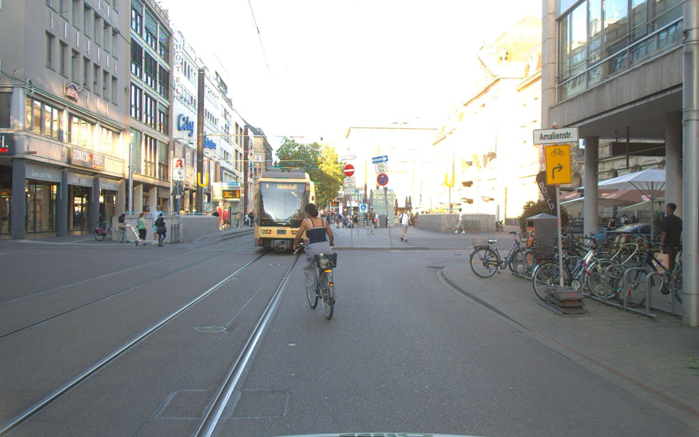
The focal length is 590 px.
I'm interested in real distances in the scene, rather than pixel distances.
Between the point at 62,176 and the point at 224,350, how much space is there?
31803 mm

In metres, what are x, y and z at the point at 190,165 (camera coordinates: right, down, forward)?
(-18.47, -5.33, 65.96)

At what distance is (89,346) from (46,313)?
2.89 metres

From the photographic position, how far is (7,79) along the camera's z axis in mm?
29389

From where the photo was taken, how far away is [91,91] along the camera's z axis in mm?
37869

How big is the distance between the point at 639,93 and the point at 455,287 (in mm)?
5812

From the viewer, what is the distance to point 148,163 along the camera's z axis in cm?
5094

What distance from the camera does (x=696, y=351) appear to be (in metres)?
6.91

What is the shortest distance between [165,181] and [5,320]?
159ft

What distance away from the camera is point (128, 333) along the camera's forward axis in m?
7.70

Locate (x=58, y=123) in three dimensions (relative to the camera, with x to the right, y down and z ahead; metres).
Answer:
(-17.23, -5.05, 34.07)

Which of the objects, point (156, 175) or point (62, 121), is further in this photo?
point (156, 175)

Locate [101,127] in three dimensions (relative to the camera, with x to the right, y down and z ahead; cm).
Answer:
(-1753, -576, 4062)

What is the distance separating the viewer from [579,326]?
8.64 metres

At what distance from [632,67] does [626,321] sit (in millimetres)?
7234

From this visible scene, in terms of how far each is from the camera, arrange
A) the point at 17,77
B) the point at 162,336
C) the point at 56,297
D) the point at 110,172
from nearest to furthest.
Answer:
the point at 162,336
the point at 56,297
the point at 17,77
the point at 110,172

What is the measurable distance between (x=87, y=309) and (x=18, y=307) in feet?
3.80

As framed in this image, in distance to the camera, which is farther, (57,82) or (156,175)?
(156,175)

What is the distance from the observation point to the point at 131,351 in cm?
673

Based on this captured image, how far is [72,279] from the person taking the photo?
14.2m

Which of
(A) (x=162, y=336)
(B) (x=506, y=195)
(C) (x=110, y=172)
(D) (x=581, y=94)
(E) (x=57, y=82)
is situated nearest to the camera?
(A) (x=162, y=336)

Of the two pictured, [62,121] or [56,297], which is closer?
[56,297]

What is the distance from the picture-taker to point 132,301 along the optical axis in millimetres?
10515
